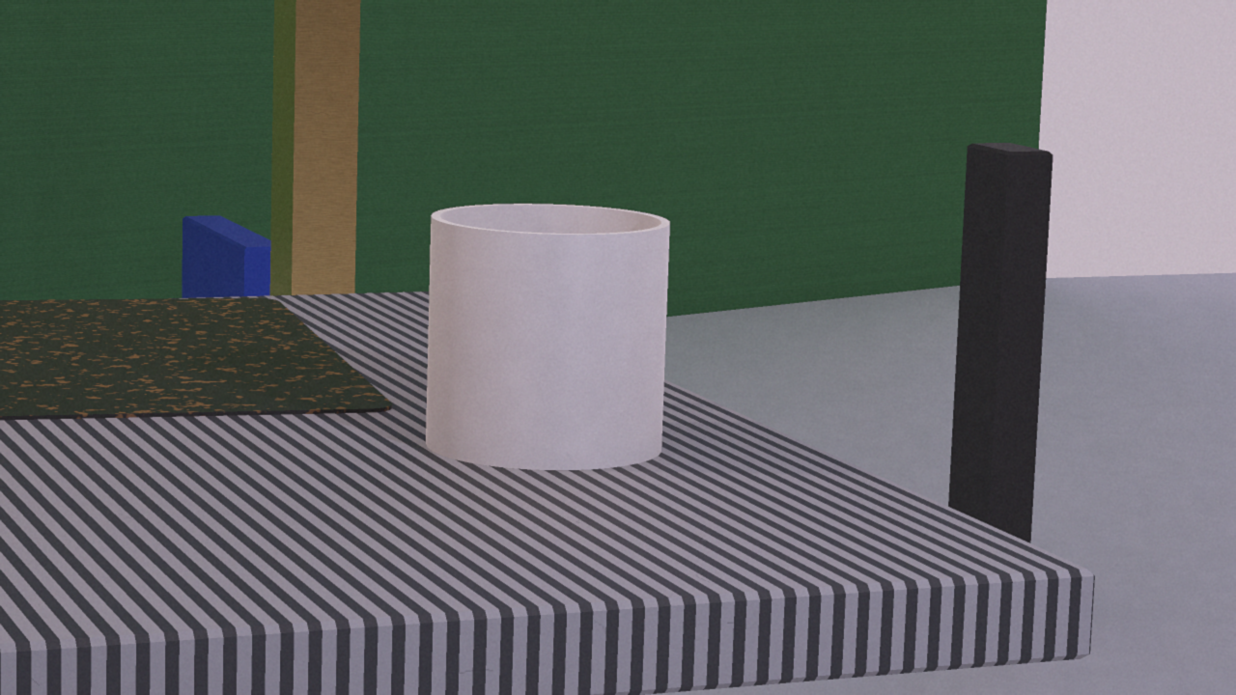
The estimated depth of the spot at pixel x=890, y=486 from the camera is 1.044 meters.
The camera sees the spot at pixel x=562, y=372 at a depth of 1.045 meters.
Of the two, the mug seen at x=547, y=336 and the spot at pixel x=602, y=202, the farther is the spot at pixel x=602, y=202.
